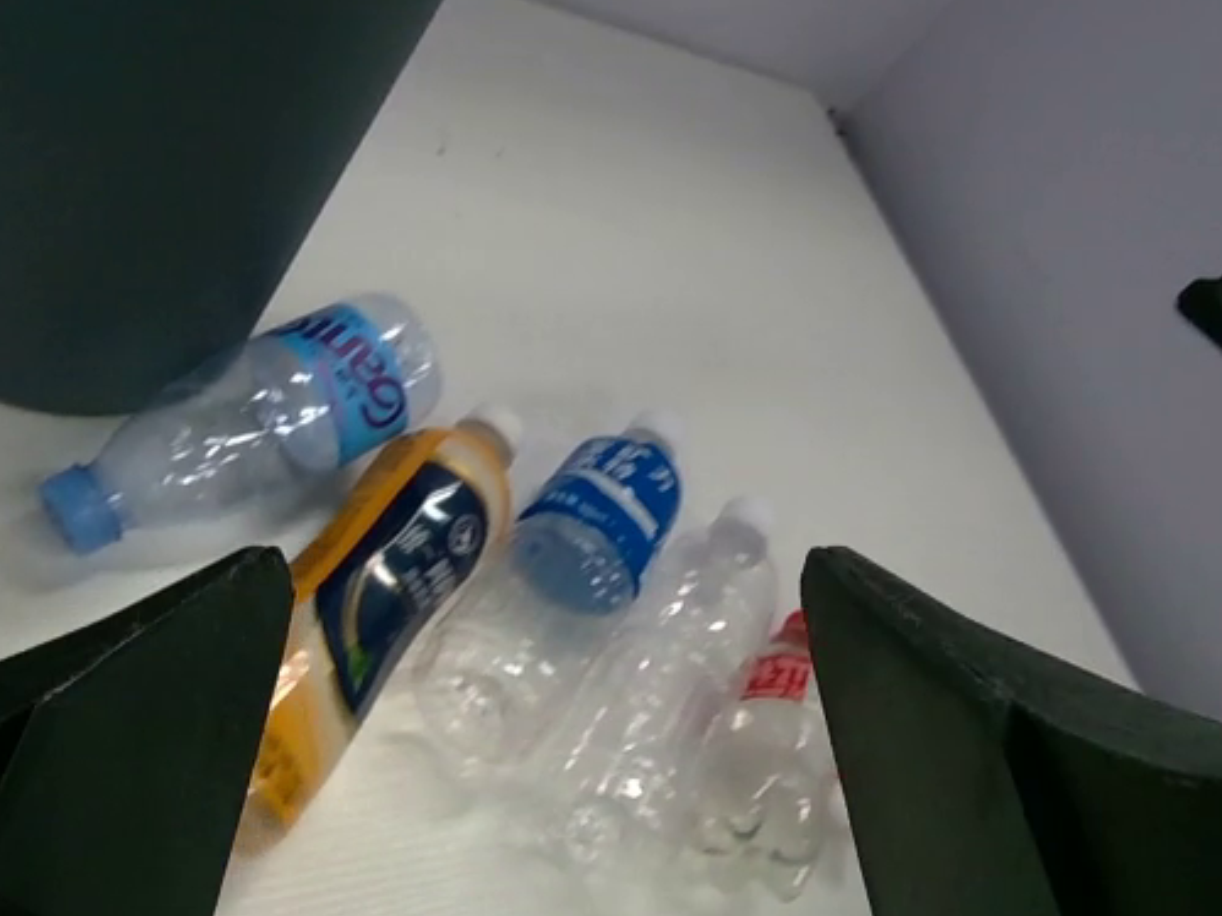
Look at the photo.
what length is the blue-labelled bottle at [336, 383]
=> 6.3 in
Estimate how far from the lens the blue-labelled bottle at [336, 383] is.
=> 15.0 in
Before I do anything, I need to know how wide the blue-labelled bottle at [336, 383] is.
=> 2.4 in
